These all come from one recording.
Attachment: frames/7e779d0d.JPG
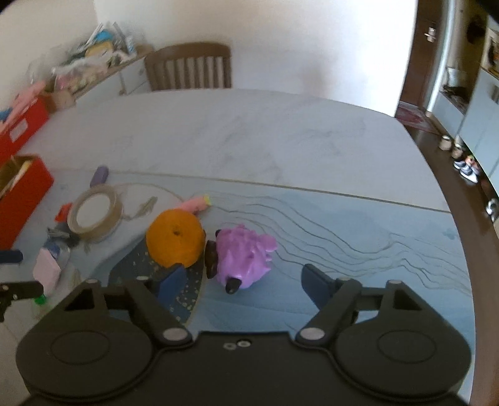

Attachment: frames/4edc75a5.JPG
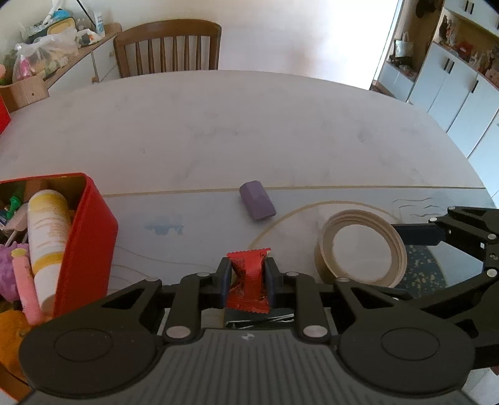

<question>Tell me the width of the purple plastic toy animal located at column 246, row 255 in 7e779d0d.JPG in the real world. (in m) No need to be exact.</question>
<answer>0.05</answer>
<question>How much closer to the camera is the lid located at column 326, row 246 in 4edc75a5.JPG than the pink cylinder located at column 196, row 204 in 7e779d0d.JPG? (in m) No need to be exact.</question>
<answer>0.09</answer>
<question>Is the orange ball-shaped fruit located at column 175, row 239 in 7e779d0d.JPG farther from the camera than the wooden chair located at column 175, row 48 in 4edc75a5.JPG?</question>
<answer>No.</answer>
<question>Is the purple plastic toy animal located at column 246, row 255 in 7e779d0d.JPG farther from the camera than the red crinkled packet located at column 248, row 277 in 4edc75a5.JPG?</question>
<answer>Yes.</answer>
